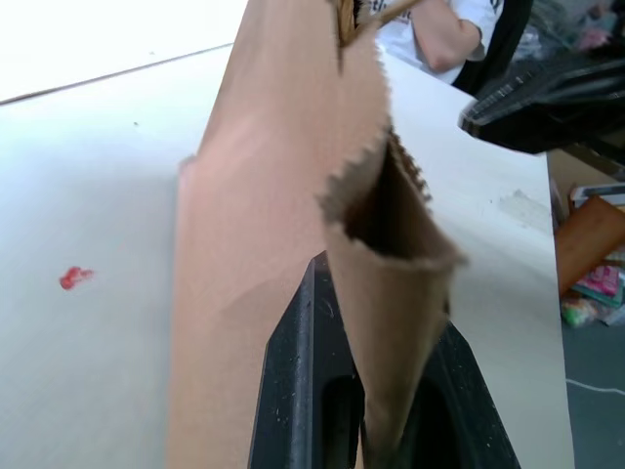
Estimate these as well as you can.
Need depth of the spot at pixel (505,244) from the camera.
about 33.1 cm
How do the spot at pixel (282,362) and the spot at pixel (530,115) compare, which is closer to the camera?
the spot at pixel (282,362)
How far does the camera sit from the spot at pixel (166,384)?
about 15.0 cm
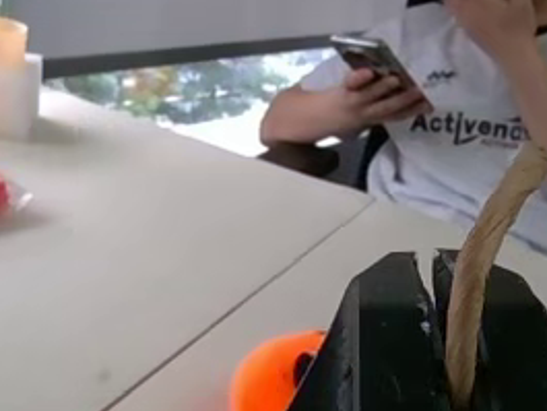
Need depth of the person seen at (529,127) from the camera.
about 95.6 cm
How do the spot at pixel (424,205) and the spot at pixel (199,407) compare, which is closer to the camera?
the spot at pixel (199,407)
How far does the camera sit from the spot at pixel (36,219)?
about 58.3 cm
